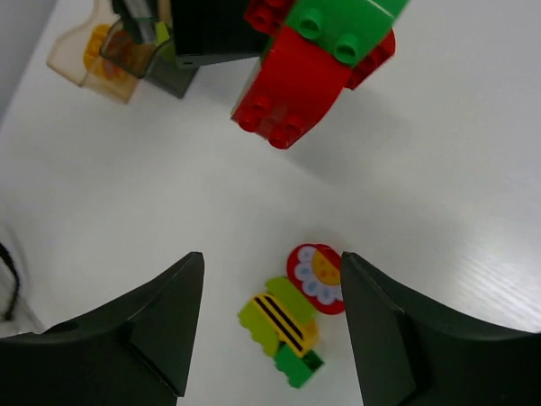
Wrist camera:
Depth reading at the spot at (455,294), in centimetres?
26 centimetres
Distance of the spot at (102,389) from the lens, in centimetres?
6 centimetres
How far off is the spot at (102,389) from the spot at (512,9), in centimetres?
36 centimetres
